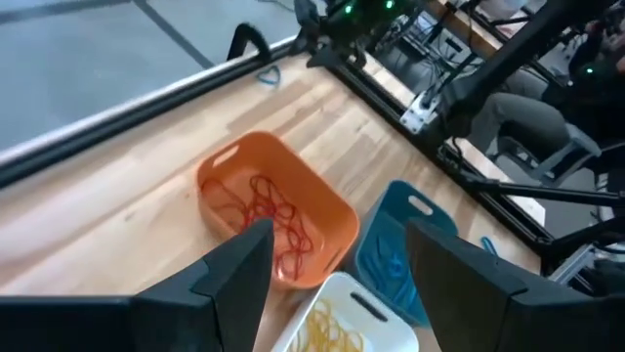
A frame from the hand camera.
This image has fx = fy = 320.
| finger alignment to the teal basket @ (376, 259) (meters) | 0.09 to the right, 0.24 down |
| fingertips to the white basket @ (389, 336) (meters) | 0.36 |
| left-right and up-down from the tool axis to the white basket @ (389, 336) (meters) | 0.08 to the right, 0.27 down |
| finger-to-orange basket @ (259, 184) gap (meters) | 0.40 |
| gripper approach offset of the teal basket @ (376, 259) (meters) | 0.34 |
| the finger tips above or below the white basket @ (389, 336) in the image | above |
